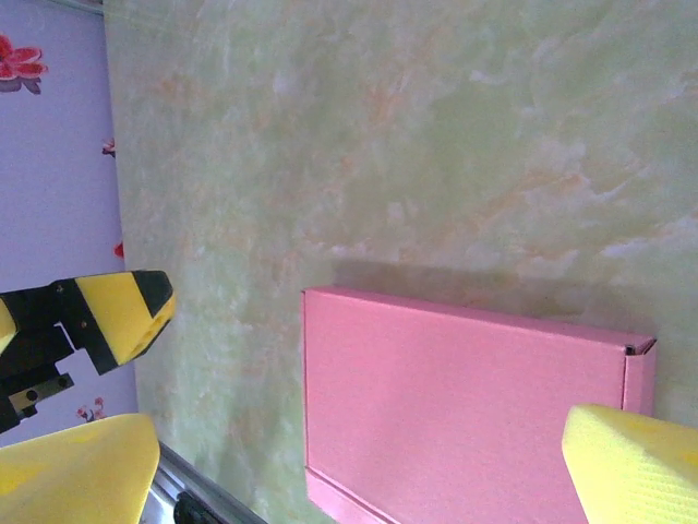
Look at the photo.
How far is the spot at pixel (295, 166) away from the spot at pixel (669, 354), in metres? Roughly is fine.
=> About 0.27 m
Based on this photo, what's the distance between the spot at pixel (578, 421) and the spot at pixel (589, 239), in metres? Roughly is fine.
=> About 0.12 m
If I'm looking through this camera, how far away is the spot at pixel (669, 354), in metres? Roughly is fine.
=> About 0.17 m
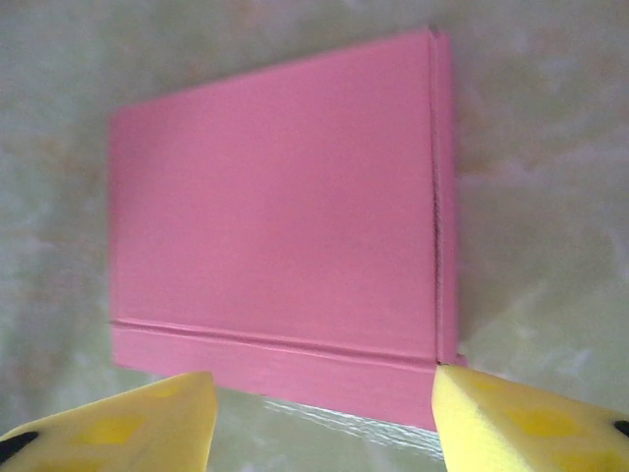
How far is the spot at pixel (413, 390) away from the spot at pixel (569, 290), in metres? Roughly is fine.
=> About 0.07 m
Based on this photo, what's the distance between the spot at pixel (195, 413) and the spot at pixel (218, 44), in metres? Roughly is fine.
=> About 0.22 m
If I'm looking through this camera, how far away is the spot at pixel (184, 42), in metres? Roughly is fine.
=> About 0.25 m
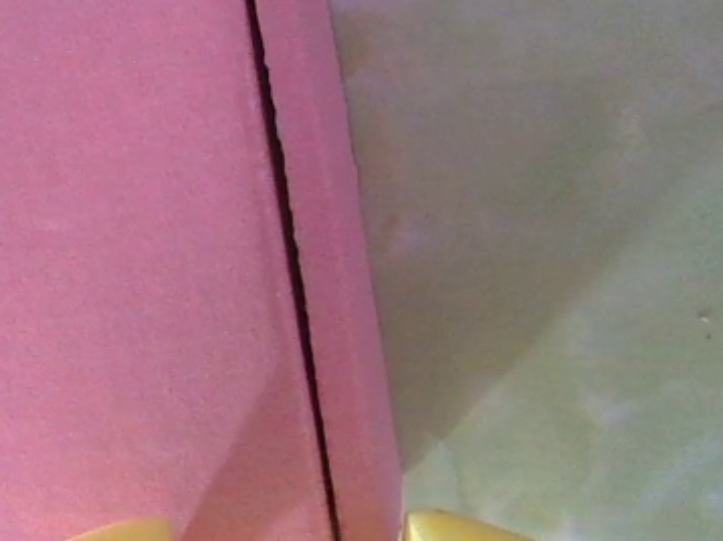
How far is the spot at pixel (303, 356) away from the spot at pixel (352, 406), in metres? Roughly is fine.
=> About 0.01 m
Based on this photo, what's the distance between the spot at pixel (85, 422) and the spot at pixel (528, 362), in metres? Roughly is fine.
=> About 0.07 m
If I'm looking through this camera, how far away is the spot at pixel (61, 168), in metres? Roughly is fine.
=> About 0.12 m
